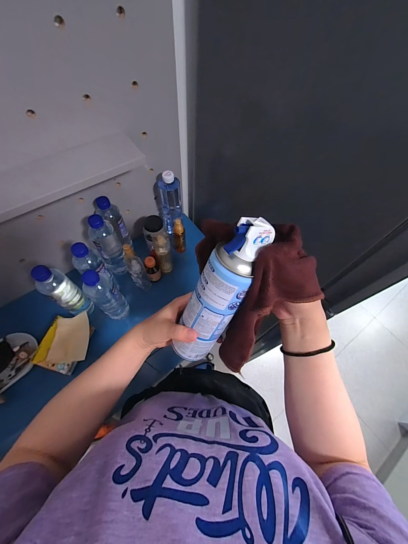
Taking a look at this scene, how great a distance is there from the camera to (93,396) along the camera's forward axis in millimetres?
337

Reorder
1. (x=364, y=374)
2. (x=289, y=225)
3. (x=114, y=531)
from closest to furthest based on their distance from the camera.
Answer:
(x=114, y=531) < (x=289, y=225) < (x=364, y=374)

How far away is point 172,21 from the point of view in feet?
1.408

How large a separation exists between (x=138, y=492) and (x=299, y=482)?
0.145 metres

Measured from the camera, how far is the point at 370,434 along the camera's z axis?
1.291 metres

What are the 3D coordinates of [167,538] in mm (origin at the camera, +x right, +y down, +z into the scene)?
(-26, 190, 164)

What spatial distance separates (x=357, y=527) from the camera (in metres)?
0.201

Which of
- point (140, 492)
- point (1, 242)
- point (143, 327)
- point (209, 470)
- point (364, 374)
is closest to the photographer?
point (140, 492)

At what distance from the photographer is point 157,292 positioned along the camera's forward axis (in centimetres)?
74.9

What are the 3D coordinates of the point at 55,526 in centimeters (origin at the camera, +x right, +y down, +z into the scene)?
(-11.3, 19.4, 17.5)

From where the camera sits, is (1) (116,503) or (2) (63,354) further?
(2) (63,354)

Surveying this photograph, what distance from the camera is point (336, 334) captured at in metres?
1.635

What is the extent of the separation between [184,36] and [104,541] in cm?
74.5

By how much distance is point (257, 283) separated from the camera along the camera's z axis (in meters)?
0.251

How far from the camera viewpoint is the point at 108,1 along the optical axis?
36.3cm

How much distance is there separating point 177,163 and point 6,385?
0.738 metres

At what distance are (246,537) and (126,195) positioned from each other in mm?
701

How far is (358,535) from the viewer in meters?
0.189

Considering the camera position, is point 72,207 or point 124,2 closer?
point 124,2

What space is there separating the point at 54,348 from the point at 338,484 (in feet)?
2.005

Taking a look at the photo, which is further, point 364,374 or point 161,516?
point 364,374

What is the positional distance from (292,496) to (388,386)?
1731mm

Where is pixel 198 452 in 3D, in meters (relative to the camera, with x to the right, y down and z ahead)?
(-0.005, 0.187, 0.238)
